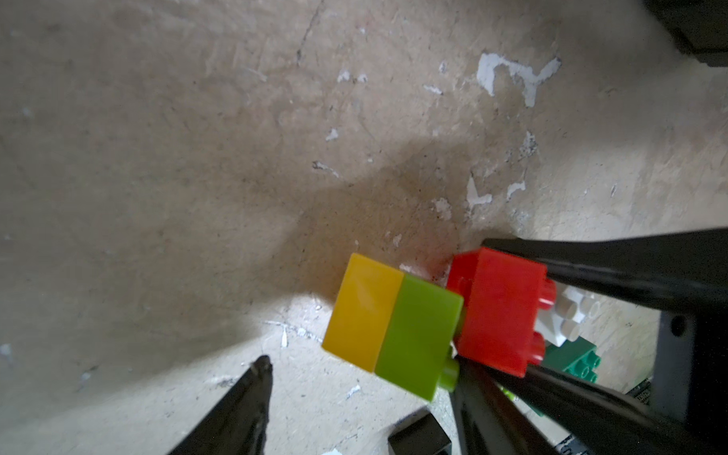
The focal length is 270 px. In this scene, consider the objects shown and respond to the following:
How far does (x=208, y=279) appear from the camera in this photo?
3.78 inches

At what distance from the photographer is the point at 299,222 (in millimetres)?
104

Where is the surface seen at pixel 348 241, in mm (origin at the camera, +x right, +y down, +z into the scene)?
(-7, 6, 116)

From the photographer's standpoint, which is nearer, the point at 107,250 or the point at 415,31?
the point at 107,250

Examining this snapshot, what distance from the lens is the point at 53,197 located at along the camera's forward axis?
74 millimetres

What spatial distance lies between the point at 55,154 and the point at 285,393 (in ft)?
0.368

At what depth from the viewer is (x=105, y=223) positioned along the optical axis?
3.15 inches

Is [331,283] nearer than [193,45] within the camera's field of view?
No

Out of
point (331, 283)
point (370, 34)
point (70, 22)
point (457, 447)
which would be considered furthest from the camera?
point (457, 447)

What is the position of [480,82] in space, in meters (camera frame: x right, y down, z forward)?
(0.055, -0.064, 0.123)

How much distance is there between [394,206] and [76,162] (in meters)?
0.104

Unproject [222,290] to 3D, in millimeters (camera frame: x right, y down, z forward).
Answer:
(-52, 21, 99)

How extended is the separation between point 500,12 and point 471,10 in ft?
0.059

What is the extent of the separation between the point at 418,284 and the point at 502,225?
9.6 cm

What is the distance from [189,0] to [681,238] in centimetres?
15.4

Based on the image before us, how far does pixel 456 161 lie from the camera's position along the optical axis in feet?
0.423

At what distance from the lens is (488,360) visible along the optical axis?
0.081 metres

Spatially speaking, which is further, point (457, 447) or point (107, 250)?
point (457, 447)

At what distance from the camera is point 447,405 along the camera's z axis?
178mm

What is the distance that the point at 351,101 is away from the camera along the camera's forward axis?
0.330ft

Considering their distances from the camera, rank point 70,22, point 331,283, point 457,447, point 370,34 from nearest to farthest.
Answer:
point 70,22
point 370,34
point 331,283
point 457,447

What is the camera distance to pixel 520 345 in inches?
3.14

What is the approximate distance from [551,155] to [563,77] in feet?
0.133
